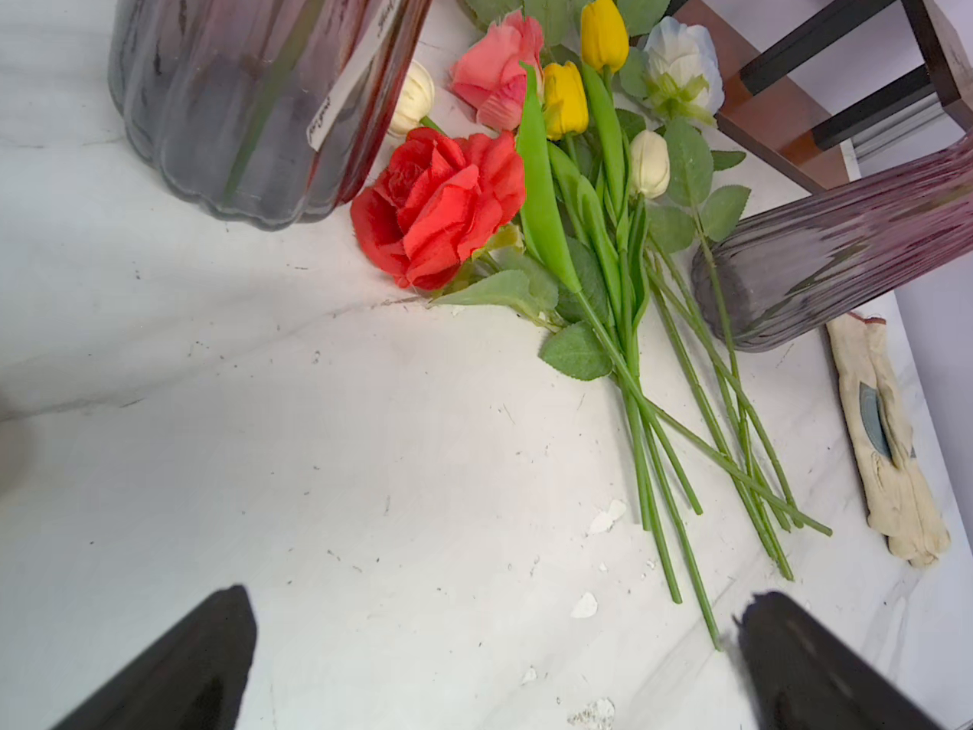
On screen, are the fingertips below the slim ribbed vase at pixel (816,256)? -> yes
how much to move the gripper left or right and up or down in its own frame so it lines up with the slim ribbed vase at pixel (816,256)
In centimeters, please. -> right 21.7 cm / down 3.2 cm
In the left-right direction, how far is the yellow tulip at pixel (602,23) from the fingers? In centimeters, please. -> right 6.6 cm
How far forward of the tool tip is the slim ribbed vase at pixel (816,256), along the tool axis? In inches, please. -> 11.0 in
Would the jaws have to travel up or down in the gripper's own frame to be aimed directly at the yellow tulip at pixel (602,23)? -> up
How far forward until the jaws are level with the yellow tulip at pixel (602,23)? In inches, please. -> 13.4 in
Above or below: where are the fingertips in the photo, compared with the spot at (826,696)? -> above
